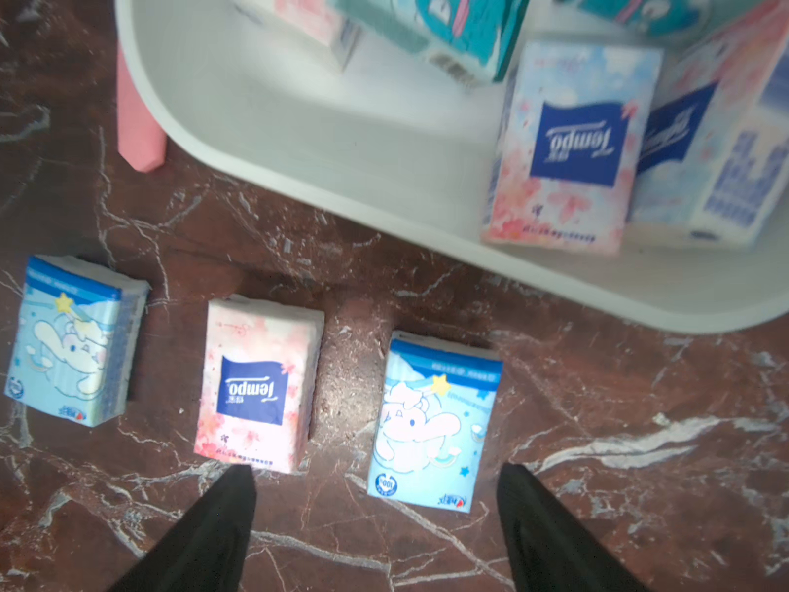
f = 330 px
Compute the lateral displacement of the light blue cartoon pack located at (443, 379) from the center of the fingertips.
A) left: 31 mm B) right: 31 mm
B
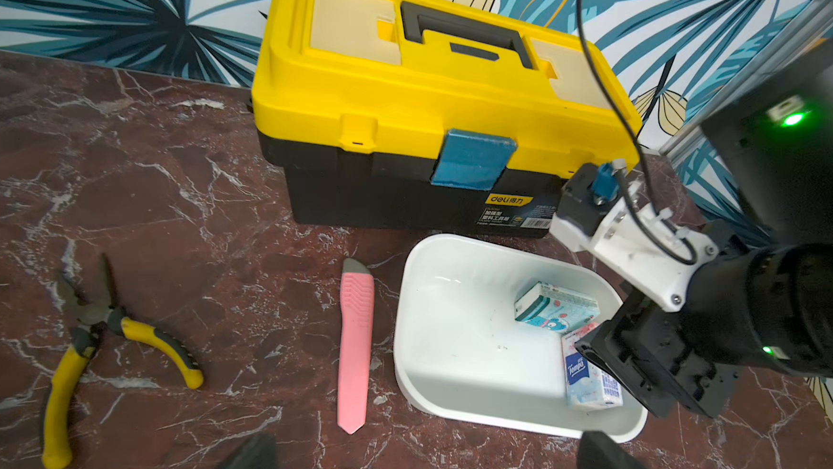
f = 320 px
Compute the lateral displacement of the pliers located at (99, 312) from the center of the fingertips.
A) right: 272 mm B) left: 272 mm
B
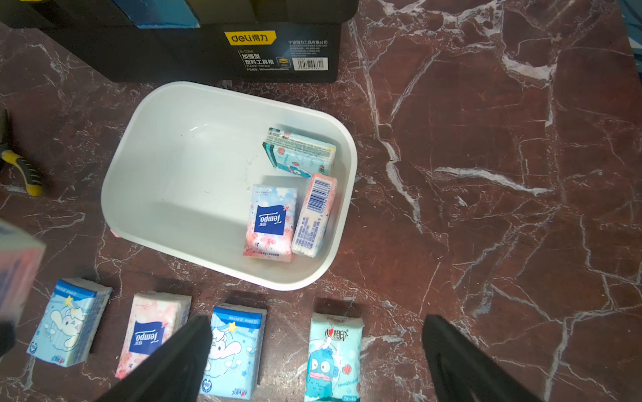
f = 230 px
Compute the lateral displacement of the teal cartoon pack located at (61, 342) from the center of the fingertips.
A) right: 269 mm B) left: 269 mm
B
